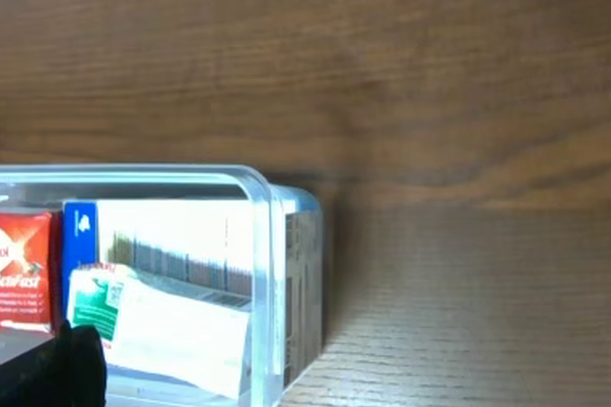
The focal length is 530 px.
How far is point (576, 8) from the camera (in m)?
0.29
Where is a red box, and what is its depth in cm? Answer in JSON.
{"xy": [16, 236], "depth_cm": 32.8}
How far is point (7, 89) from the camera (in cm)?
40.9
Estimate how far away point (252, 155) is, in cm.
34.4
